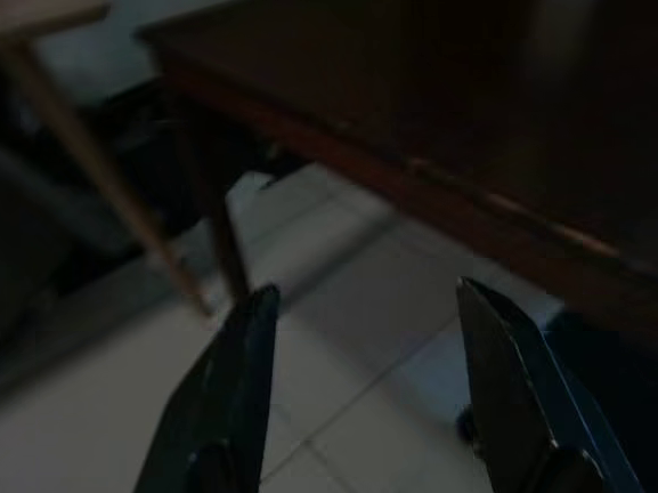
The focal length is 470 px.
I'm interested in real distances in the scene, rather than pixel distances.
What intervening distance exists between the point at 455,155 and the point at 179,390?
1.053 feet

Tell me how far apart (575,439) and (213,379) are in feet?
0.183

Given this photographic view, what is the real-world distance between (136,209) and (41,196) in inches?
11.19

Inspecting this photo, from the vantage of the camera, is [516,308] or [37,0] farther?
[37,0]

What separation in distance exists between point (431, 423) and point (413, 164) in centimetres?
62.2

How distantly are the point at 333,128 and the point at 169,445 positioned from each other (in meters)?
0.375

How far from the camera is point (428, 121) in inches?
15.74

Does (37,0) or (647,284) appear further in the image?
(37,0)

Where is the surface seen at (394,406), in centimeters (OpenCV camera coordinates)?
(12.1, 29.7, 86.6)

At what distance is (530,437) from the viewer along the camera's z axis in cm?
7.3

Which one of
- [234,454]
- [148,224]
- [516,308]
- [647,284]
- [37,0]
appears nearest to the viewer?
[234,454]

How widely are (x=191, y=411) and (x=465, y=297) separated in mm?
65

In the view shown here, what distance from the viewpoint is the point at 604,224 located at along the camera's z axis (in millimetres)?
293

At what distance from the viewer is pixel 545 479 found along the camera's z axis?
0.070 meters

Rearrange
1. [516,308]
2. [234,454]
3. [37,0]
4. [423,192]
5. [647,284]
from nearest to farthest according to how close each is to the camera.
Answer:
[234,454], [516,308], [647,284], [423,192], [37,0]

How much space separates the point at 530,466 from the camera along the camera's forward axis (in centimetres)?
7.2

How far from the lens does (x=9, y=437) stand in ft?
2.806

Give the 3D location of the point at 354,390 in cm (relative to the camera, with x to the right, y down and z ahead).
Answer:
(4.8, 27.5, 89.2)

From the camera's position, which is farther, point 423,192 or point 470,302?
point 423,192

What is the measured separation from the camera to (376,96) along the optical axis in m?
0.441

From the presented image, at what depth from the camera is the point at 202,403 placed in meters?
0.074

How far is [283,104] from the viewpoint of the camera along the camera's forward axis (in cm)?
46.1

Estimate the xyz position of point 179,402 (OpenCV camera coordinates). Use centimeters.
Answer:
(-2.5, 2.6, 7.7)
